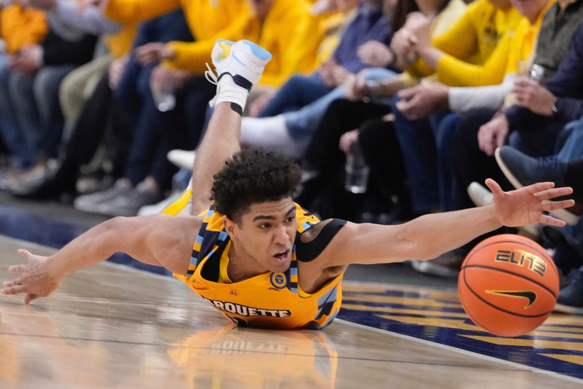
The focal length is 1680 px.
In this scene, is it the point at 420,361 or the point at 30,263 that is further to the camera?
the point at 30,263

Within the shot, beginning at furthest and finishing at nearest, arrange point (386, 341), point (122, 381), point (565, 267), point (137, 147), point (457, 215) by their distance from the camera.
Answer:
point (137, 147)
point (565, 267)
point (386, 341)
point (457, 215)
point (122, 381)

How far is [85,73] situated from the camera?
19484mm

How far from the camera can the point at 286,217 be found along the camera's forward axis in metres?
5.98

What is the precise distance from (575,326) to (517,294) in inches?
63.6

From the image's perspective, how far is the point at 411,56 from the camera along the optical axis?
1159 centimetres

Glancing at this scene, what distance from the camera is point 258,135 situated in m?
12.9

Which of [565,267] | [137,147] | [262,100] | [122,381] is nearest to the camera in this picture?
[122,381]

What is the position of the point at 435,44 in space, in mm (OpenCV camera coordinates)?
(1032, -1075, 12031)

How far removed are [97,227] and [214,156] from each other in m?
1.51

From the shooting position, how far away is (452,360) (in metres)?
5.50

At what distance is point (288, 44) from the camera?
14.8m

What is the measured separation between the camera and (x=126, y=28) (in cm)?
1869

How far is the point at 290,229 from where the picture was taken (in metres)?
6.03

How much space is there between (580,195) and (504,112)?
1.66 metres

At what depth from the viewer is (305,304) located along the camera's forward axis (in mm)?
6336

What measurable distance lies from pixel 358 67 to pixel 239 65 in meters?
4.25

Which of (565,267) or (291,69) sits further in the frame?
(291,69)

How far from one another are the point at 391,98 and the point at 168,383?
837 centimetres

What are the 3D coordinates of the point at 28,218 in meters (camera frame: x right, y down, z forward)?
(-2.38, 0.21, 15.16)

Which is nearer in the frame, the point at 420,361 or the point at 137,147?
the point at 420,361

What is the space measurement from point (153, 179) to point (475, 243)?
248 inches

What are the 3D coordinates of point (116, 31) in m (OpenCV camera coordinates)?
(-1.95, -1.82, 18.75)
